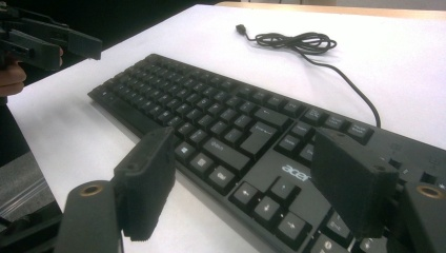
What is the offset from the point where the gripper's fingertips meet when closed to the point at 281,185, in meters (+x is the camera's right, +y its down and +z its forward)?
(0.034, 0.036, 0.052)

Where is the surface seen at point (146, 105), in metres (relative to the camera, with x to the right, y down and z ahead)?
(-0.092, -0.026, 0.277)

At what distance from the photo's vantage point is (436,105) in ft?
0.70

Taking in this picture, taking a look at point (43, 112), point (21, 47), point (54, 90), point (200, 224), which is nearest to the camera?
point (200, 224)

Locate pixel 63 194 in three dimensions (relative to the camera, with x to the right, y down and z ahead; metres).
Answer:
(-0.158, 0.067, 0.225)

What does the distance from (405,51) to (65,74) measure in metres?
0.57

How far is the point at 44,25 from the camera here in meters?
0.26

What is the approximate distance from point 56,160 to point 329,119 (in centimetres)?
29.9

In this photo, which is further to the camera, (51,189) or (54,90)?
(54,90)

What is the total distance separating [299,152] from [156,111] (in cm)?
16.3

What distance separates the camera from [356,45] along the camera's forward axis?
0.32 metres

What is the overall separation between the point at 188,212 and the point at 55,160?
189 mm

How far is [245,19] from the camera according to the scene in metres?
0.48

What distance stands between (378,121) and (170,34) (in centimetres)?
44.4

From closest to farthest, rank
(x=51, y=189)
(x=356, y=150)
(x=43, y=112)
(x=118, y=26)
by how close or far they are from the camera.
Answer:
1. (x=356, y=150)
2. (x=51, y=189)
3. (x=43, y=112)
4. (x=118, y=26)

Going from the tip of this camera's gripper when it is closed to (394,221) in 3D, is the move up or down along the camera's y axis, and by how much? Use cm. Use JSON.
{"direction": "down", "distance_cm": 1.9}

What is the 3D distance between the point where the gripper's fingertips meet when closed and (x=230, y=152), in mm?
86

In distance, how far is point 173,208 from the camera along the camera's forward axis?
19.1 centimetres

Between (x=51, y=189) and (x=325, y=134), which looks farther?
(x=51, y=189)

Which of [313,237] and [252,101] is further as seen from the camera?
[252,101]

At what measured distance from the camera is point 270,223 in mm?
148

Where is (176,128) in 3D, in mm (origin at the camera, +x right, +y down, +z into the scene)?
(-48, 2, 237)

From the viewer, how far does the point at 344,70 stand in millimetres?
283

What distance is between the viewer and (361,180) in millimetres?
67

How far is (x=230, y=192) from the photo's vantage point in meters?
0.17

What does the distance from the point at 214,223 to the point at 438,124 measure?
0.688 ft

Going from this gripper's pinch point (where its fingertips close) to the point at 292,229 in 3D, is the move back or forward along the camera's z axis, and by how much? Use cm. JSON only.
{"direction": "forward", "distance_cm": 3.0}
